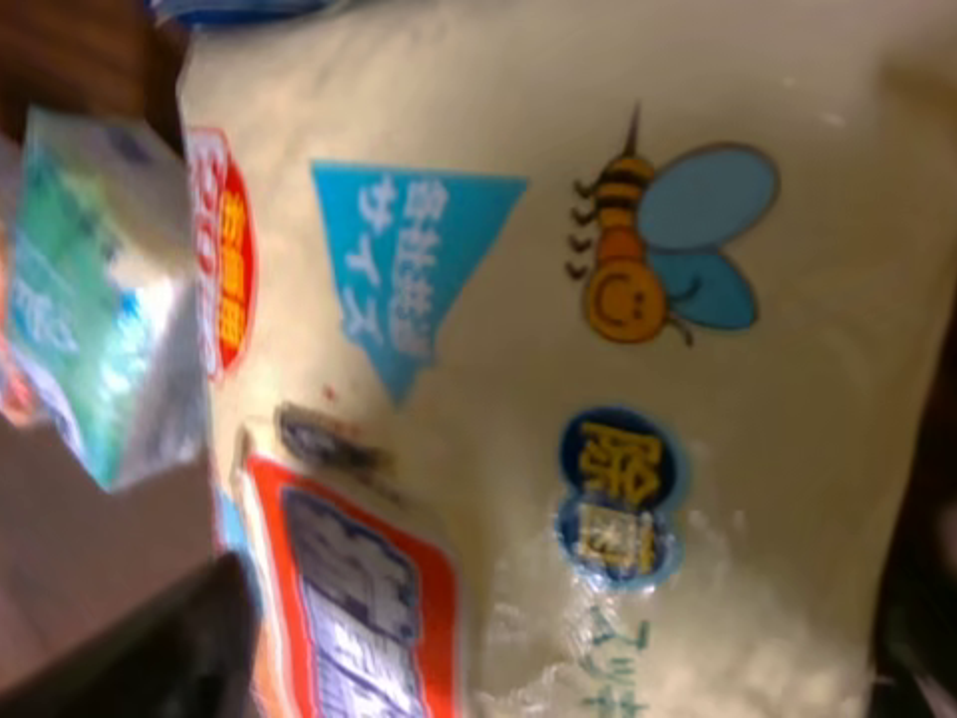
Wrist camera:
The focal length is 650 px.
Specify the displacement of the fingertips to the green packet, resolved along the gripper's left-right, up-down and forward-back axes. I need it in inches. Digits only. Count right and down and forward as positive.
(-3.4, -0.9, +2.0)
